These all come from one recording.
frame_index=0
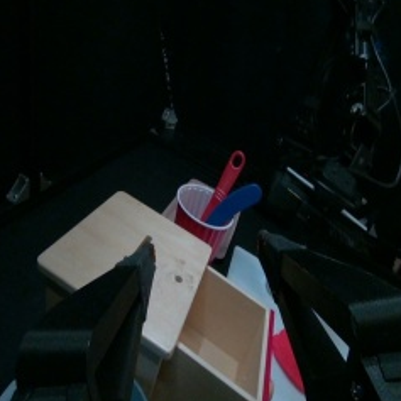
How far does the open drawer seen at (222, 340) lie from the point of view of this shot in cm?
39.1 centimetres
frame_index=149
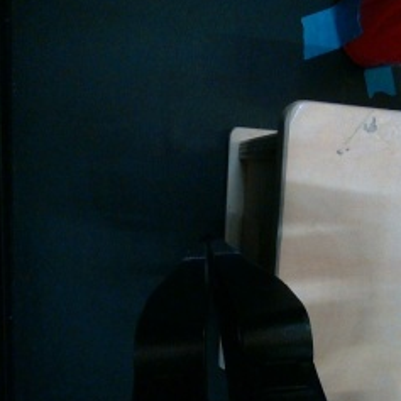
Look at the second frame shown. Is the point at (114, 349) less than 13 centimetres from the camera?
nope
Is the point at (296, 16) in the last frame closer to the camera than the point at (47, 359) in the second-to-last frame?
nope
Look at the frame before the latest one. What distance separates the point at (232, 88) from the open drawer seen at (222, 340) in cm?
73.5 centimetres
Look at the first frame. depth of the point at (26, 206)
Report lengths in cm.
49.0 centimetres
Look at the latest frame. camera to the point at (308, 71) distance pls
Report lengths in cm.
23.0 centimetres
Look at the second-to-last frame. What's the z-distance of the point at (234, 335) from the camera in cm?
38.1 centimetres
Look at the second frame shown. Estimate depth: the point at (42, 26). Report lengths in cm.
20.8 centimetres
